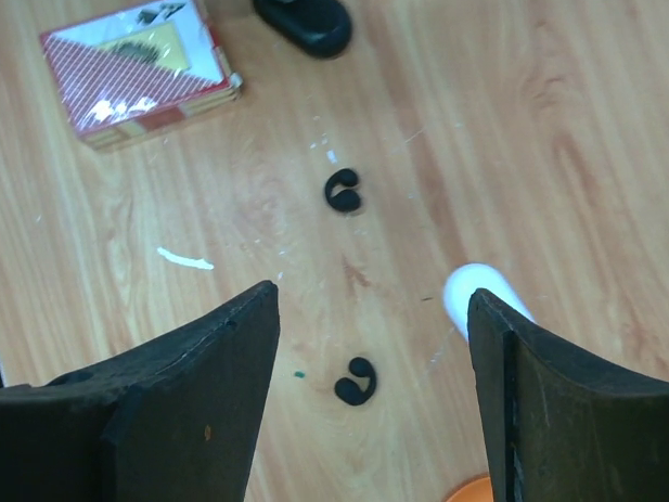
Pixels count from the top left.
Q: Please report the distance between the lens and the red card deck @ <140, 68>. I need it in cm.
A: 26.1
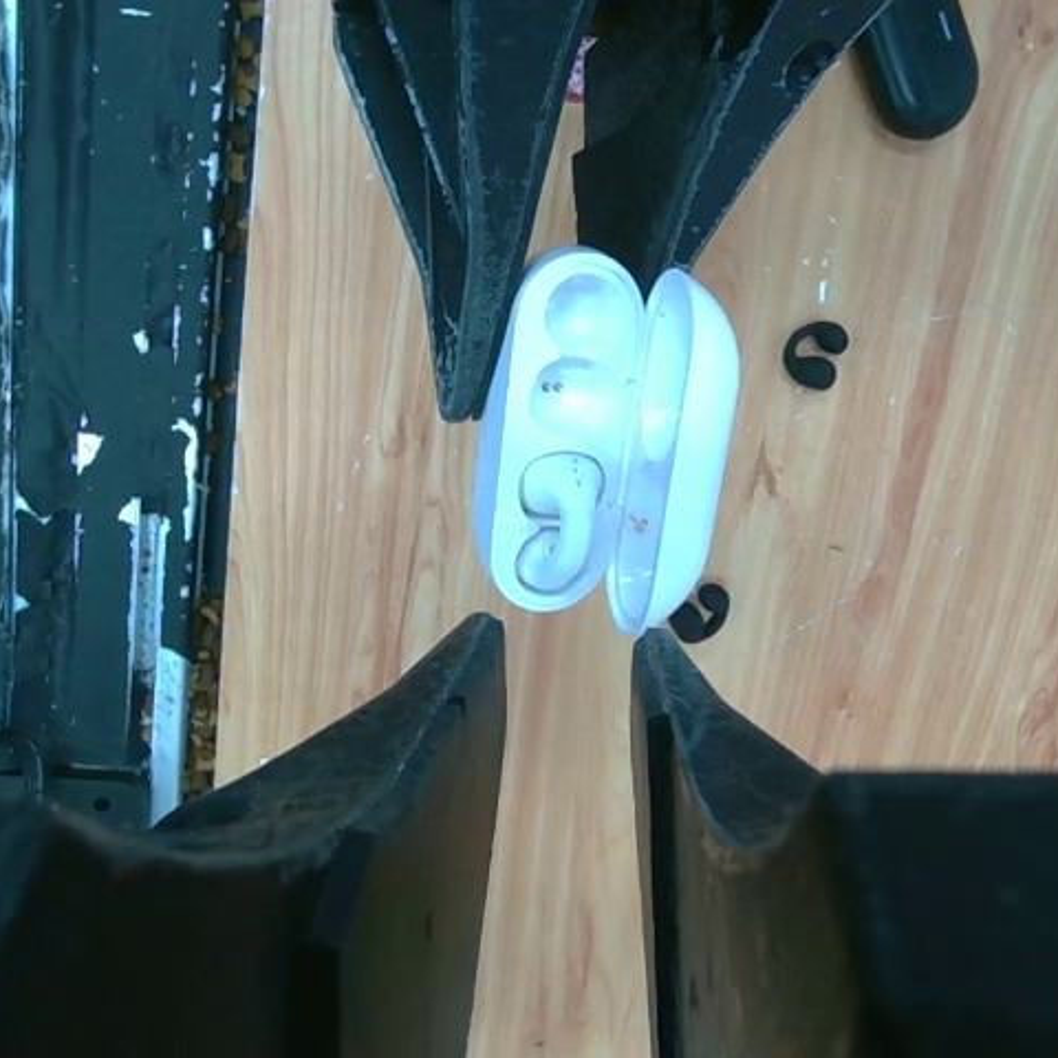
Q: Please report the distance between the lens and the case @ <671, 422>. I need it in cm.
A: 15.8
